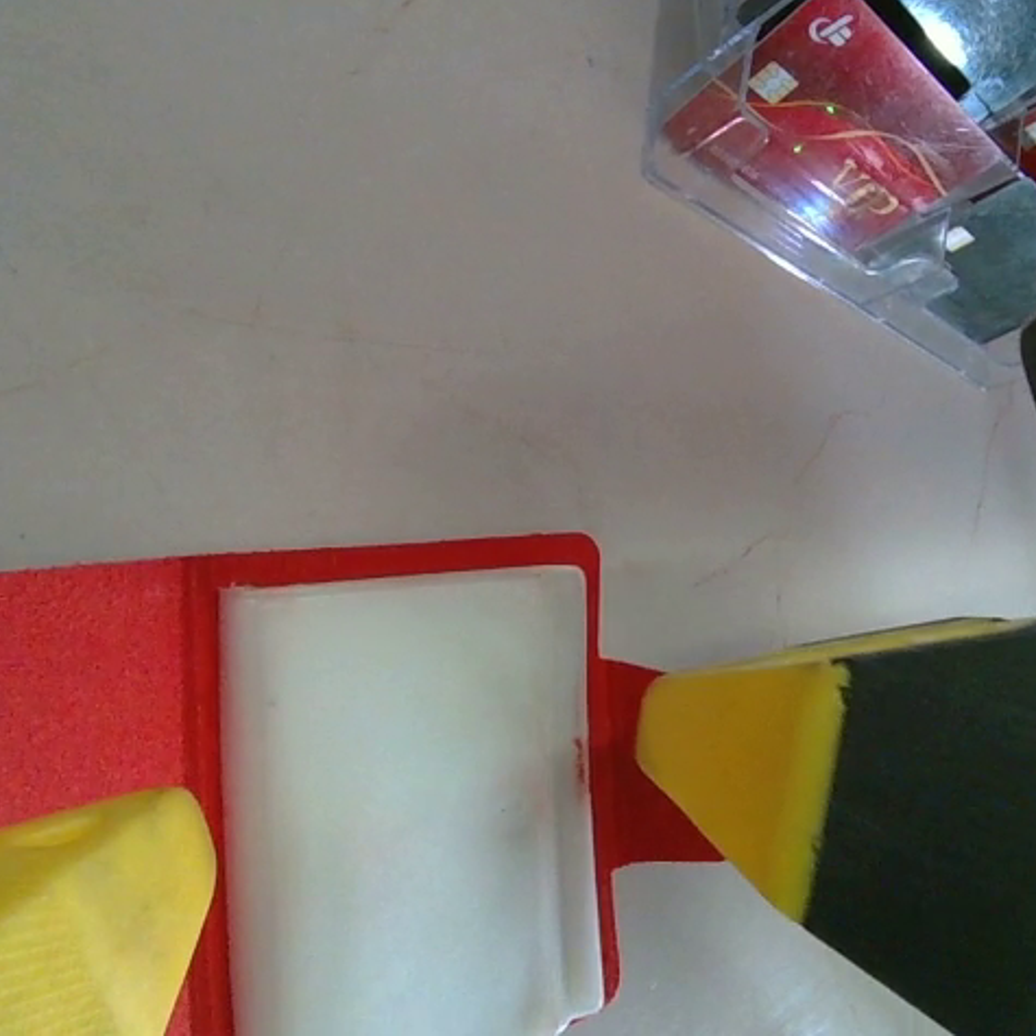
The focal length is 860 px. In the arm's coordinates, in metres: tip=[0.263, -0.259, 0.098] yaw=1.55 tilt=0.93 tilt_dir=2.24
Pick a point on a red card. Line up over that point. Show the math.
Red card: pixel (840, 131)
Where the gripper would land: (310, 743)
Gap right in the image ~ 0.123 m
Gap up in the image ~ 0.143 m
Image right, in the arm's axes = (cos(yaw), sin(yaw)) = (cos(1.55), sin(1.55)) = (0.021, 1.000)
Image up, in the arm's axes = (-sin(yaw), cos(yaw)) = (-1.000, 0.021)
Move = gap right * image right + gap up * image up = 0.123 * (0.021, 1.000) + 0.143 * (-1.000, 0.021) = (-0.140, 0.126) m
New position = tip + move = (0.263, -0.259) + (-0.140, 0.126) = (0.123, -0.133) m
Length of the move = sqrt((-0.140)**2 + 0.126**2) = 0.188 m
Lined up to begin with (within 0.02 m)? 0.188 >= 0.02, so no
